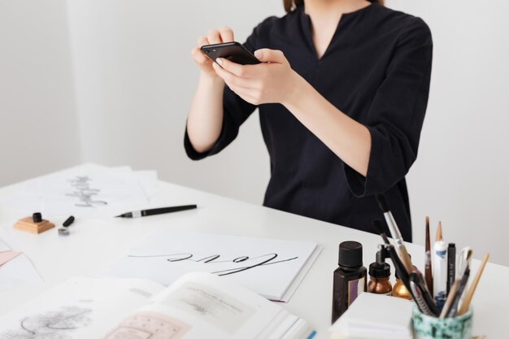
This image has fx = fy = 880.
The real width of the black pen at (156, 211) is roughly 1 cm.
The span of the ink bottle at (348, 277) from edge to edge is 4 cm.
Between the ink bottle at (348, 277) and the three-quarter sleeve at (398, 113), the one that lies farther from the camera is the three-quarter sleeve.
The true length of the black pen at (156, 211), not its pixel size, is 15 cm.
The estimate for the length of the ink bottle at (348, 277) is 11 cm.
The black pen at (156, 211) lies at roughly 161 cm from the camera.
